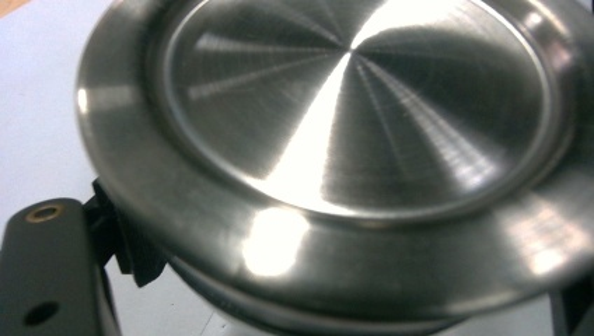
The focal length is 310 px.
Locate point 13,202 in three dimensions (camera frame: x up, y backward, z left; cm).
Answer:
(-2.1, -18.4, 17.3)

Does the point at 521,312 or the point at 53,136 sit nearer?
the point at 521,312

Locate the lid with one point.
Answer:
[350, 140]

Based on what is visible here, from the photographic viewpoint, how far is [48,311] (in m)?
0.052

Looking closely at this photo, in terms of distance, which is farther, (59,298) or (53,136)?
(53,136)

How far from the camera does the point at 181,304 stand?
6.37 inches

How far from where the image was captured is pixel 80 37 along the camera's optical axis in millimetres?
263

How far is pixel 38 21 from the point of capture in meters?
0.269

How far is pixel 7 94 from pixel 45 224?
0.233 m

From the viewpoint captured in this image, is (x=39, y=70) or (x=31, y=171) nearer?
(x=31, y=171)

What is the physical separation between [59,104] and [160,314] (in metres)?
0.176

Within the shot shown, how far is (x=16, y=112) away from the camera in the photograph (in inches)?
8.58

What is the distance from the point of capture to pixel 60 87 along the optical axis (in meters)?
0.233

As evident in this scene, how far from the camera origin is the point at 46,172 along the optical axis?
19.5cm

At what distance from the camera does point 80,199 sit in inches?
7.40

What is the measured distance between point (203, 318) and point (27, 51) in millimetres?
264

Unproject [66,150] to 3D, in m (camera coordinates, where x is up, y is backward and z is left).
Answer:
(0.012, -0.205, 0.157)
